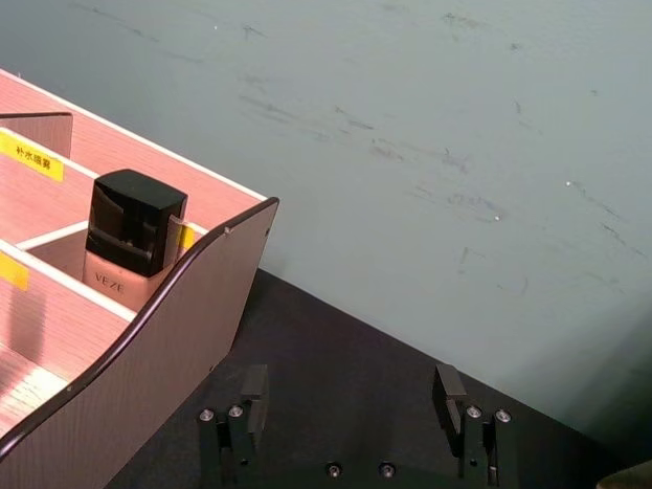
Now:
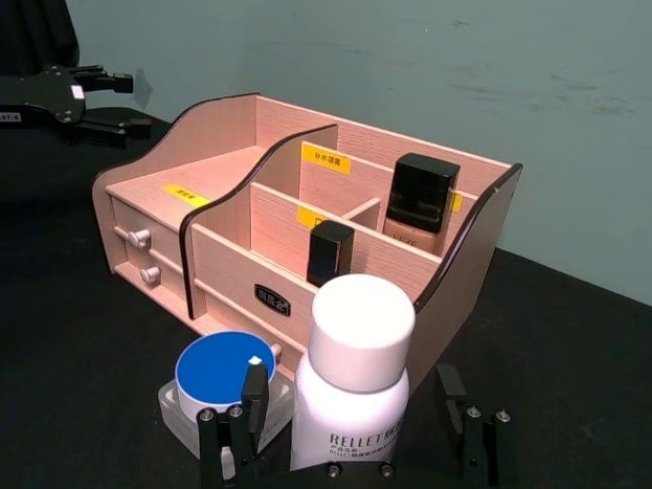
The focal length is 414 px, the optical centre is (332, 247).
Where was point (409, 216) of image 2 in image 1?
[114, 252]
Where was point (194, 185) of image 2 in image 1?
out of view
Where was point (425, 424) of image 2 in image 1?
out of view
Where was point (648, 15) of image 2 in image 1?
[416, 69]
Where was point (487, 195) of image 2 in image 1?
[213, 236]
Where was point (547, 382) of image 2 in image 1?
[287, 443]
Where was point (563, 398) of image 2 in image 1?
[299, 462]
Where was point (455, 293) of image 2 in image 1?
[173, 352]
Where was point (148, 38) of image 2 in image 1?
out of view
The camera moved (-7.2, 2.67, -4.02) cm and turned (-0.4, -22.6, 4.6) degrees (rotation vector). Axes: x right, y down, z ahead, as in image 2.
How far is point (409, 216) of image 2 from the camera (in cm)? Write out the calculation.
Same point in image 1: (114, 252)
Lens distortion: small
Corrected for the turn = (114, 252) rotated by (0.4, 22.6, -4.6) degrees = (295, 258)
Shift in x = 295 - 409 = -114 px
Pixels from centre = 295 - 332 = -37 px
Depth = (focal length × move right - pixels from centre × move ahead) / shift = (414 × (-7.2) - (-37) × (-4.02)) / (-114) = (-2980.8 - 148.74) / (-114) = -3129.54 / (-114) = 27.5 cm
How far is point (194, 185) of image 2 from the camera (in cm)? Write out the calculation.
Same point in image 1: out of view, so can't triangulate
Depth by eye ≈ 35.1 cm
